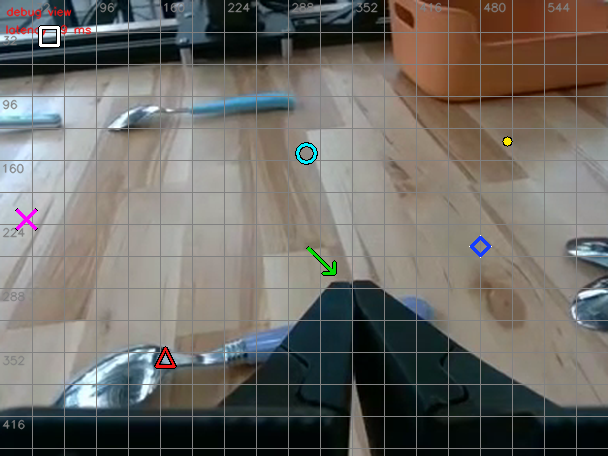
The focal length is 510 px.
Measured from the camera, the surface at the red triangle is 0.213 metres away.
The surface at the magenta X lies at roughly 0.319 metres from the camera.
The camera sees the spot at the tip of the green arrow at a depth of 0.262 metres.
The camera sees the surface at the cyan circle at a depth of 0.366 metres.
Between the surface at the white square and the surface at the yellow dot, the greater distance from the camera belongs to the surface at the white square.
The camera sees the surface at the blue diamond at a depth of 0.272 metres.
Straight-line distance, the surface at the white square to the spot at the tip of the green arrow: 0.527 metres.
